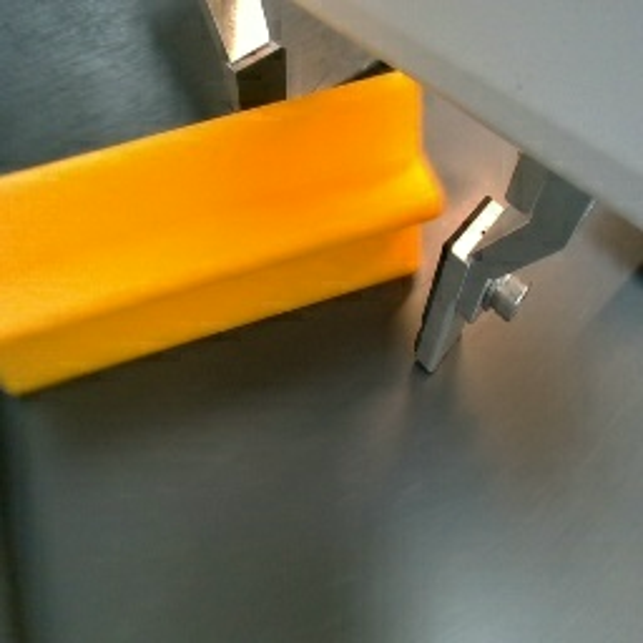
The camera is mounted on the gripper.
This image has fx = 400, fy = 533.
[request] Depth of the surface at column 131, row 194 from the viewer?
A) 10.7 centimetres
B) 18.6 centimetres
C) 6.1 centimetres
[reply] A
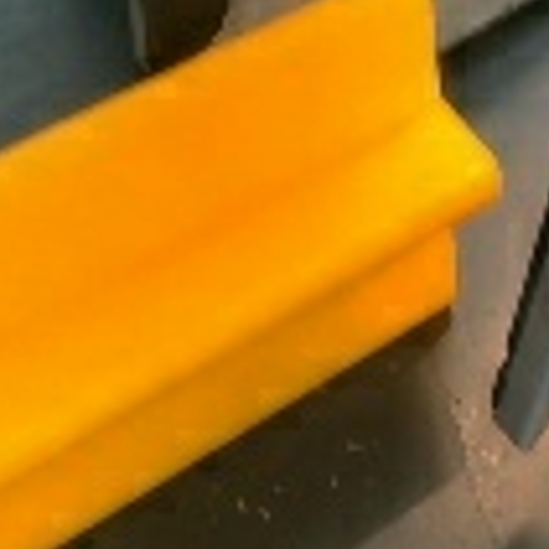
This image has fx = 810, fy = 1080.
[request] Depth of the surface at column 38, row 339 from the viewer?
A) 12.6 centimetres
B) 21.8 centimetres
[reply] A
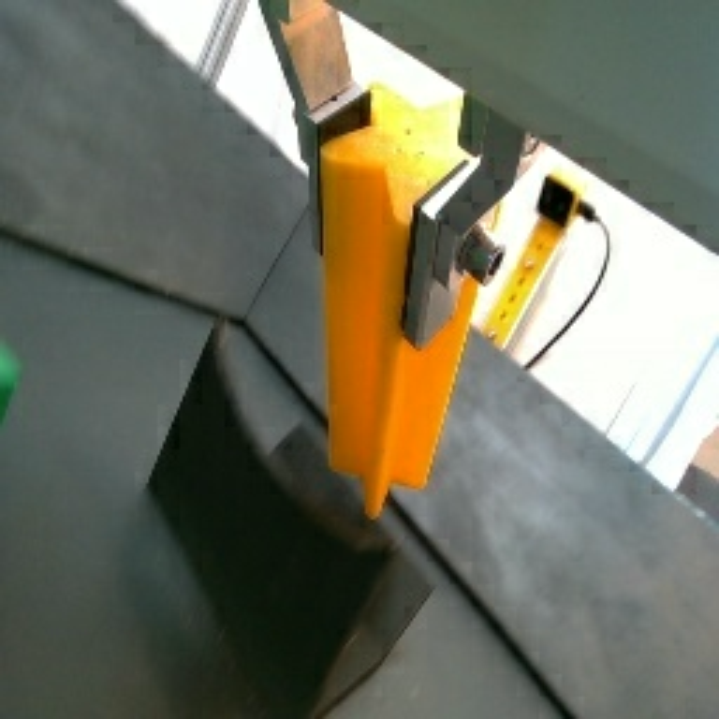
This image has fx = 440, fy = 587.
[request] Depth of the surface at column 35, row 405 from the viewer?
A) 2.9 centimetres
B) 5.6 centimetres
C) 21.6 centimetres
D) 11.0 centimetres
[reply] C
